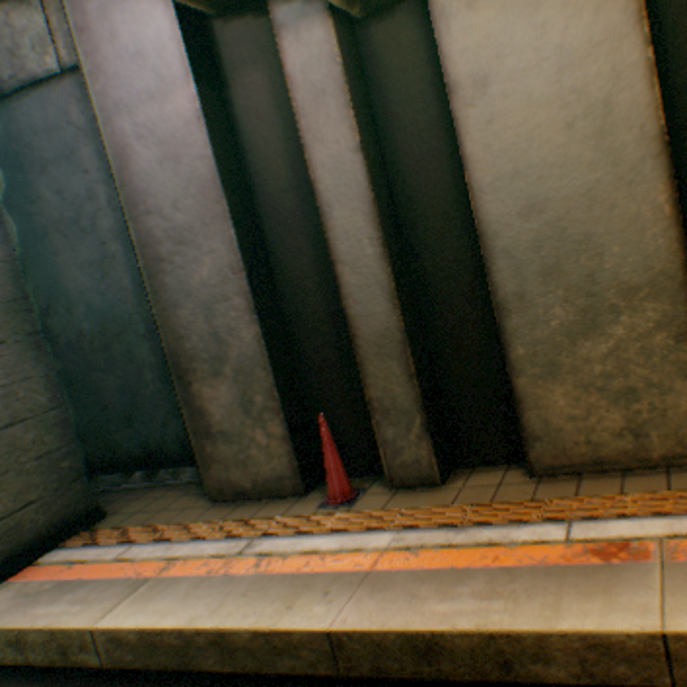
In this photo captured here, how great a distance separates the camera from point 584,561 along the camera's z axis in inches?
151

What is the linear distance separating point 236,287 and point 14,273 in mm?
2504

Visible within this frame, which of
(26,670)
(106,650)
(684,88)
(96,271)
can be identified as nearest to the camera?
(684,88)

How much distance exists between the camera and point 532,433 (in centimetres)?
512

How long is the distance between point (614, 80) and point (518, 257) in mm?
1484

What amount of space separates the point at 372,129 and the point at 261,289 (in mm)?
1854

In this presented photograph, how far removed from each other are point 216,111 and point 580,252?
360cm

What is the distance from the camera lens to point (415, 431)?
5611 mm

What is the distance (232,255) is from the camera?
605cm

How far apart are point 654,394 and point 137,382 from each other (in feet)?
19.9

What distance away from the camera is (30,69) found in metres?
7.69

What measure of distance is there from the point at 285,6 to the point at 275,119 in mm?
1010

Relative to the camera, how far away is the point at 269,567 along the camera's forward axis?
16.8 feet

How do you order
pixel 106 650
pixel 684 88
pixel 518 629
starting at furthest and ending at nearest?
pixel 106 650
pixel 684 88
pixel 518 629

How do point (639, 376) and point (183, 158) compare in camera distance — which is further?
point (183, 158)

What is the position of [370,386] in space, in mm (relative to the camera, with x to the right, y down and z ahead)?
(288, 375, 5708)

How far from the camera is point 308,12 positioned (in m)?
5.11

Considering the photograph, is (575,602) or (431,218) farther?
(431,218)

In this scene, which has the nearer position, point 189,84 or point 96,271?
point 189,84

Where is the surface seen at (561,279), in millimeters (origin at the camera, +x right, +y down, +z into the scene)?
(1741, -514, 4697)

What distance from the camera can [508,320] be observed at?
4975mm

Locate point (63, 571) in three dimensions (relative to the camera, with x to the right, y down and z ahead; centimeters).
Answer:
(-245, 204, 630)

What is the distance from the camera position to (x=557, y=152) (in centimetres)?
448
